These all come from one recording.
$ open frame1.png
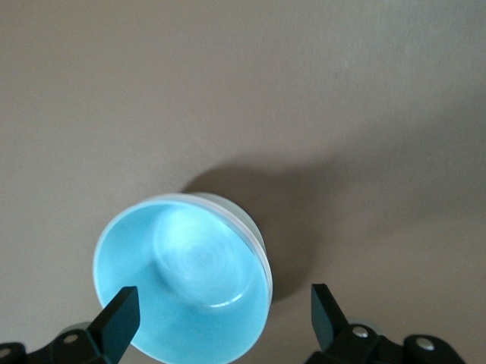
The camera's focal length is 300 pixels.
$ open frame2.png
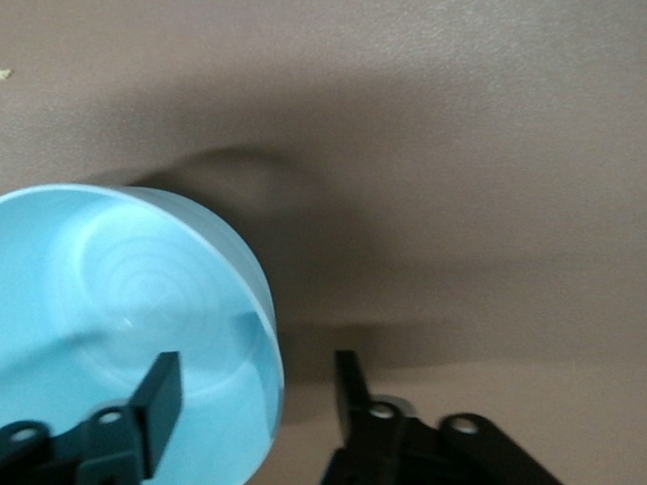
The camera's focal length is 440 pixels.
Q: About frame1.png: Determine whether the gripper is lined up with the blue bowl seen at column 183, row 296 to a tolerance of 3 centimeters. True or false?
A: False
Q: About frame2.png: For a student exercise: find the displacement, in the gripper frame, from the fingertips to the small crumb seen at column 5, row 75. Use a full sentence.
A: My fingers reach the small crumb seen at column 5, row 75 once I move 9.3 centimeters to the left, 11.0 centimeters up and 1.0 centimeters forward.
